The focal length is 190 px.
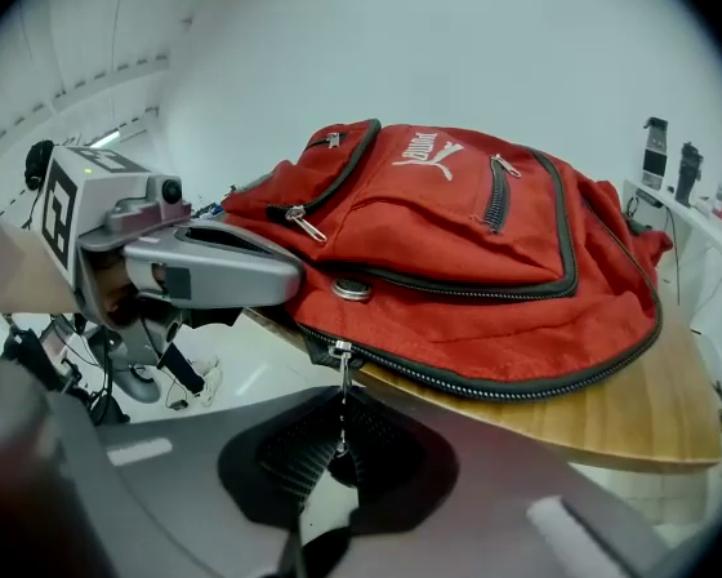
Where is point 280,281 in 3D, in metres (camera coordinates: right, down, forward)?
(-0.044, -0.004, 0.100)

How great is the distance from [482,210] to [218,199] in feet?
9.47

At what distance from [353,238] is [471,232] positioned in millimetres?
74

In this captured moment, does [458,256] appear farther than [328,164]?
No

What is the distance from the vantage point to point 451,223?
0.367 ft

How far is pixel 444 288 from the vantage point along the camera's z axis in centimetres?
11.5

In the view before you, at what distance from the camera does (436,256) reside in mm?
111

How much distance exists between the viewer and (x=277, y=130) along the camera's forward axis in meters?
1.06

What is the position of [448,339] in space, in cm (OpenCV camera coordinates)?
(5.3, 3.0, 11.0)

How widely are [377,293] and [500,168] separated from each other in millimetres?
164

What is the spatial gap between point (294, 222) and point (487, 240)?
0.479 ft

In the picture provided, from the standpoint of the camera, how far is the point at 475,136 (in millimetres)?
175

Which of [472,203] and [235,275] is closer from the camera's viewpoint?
[235,275]

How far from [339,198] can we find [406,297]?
0.338ft

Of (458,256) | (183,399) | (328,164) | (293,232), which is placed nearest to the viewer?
(458,256)

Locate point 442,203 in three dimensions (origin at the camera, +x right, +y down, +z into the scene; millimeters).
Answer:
(52, -54, 114)

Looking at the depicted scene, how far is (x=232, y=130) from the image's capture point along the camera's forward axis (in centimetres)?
120.2

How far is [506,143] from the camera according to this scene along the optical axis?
164 mm

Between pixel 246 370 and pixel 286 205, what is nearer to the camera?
pixel 286 205

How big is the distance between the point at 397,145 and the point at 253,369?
1.22 meters

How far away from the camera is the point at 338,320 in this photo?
0.417ft

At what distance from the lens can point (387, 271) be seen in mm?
129

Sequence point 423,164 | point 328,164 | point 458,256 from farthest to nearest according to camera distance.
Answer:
1. point 328,164
2. point 423,164
3. point 458,256
